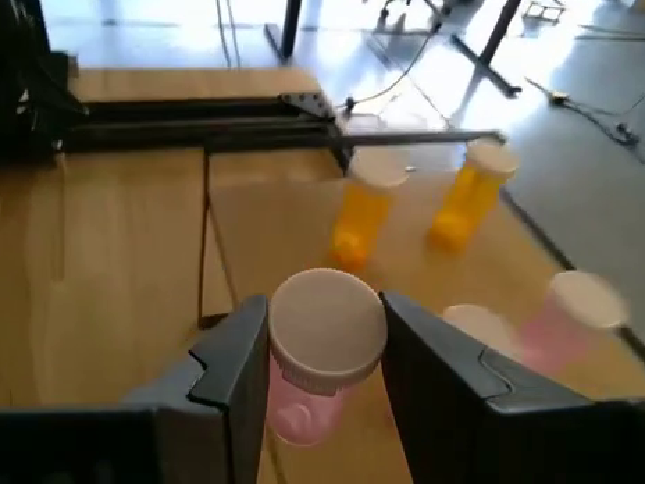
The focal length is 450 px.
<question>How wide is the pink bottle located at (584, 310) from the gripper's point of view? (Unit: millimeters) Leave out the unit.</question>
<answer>26</answer>
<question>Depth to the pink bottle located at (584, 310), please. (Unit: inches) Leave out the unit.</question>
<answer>7</answer>
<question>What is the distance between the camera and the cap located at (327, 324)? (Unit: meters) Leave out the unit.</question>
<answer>0.09</answer>
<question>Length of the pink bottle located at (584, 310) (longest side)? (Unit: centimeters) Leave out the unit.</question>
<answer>4</answer>
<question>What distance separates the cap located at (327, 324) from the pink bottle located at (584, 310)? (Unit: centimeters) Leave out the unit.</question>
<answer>12</answer>
